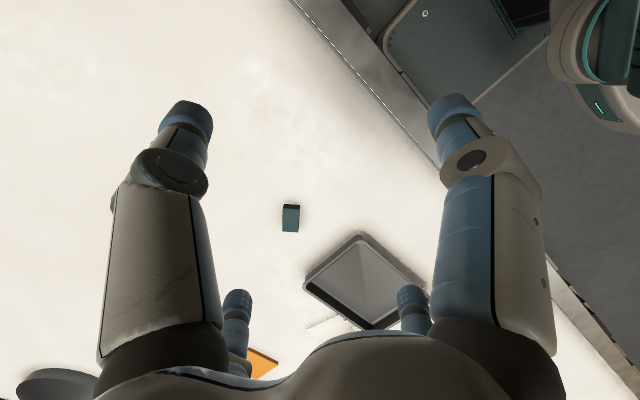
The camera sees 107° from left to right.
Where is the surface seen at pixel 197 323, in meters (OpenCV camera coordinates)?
(-0.026, 0.026, 0.050)

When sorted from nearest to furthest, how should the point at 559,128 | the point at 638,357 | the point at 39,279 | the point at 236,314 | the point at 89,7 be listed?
the point at 236,314 → the point at 89,7 → the point at 39,279 → the point at 559,128 → the point at 638,357

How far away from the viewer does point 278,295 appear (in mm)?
533

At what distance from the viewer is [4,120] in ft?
1.180

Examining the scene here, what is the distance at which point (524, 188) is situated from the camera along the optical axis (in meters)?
0.062

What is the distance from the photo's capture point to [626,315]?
1.933m

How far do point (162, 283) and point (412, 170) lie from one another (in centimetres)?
40.5

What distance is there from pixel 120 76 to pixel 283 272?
42.2 cm

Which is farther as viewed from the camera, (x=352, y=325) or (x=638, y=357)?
(x=638, y=357)

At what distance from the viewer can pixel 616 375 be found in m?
0.692

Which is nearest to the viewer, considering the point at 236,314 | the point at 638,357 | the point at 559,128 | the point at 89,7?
the point at 236,314

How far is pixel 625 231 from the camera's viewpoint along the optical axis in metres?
1.555

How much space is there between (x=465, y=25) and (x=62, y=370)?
165.3cm

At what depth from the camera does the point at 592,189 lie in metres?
1.415

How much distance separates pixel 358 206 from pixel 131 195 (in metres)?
0.388

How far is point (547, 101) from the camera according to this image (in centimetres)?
119.1

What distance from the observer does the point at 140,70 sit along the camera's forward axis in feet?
1.086

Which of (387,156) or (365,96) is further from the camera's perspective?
(387,156)

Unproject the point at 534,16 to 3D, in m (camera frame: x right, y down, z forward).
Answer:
(0.670, -0.574, 0.739)

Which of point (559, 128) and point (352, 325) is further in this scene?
point (559, 128)

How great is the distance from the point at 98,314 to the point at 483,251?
796 mm

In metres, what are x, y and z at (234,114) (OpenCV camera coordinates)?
(-0.129, -0.129, 0.358)

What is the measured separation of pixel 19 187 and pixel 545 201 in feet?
7.114
